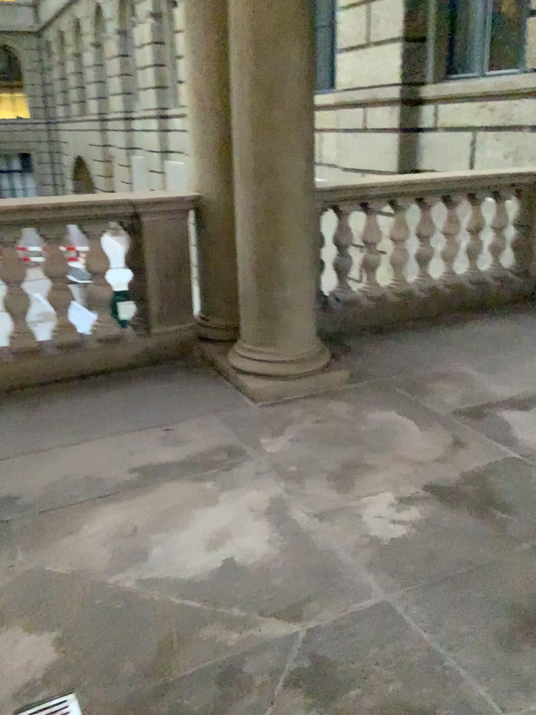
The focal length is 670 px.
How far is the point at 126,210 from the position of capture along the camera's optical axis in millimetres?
3709

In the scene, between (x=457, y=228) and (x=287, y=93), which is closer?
(x=287, y=93)

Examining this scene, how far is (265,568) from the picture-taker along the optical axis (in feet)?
7.12

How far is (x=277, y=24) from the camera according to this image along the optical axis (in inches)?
118

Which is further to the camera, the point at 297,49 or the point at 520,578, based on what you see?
the point at 297,49

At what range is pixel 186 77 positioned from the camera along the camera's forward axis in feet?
12.1

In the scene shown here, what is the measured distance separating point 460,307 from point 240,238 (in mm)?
2197

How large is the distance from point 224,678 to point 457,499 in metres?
1.17

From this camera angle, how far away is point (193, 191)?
3900 millimetres

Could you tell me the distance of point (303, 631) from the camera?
1903 mm

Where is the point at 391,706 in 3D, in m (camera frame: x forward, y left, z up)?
(1.65, -0.30, -0.85)

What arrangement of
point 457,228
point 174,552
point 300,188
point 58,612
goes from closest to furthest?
1. point 58,612
2. point 174,552
3. point 300,188
4. point 457,228

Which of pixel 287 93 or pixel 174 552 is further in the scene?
pixel 287 93

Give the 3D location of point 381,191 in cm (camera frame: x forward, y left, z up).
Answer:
(441, -76, 111)

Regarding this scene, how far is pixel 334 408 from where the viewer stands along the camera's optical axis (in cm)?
333

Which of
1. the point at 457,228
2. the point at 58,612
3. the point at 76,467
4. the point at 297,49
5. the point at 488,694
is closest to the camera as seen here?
the point at 488,694

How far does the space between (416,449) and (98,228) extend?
2.09 m

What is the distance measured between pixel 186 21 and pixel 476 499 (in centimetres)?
285

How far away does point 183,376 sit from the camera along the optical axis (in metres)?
3.78

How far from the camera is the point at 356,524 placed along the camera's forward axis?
2394mm

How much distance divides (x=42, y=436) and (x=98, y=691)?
160cm

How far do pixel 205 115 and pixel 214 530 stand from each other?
7.72 ft

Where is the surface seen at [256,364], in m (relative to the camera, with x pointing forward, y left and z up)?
(3.50, 0.06, -0.03)
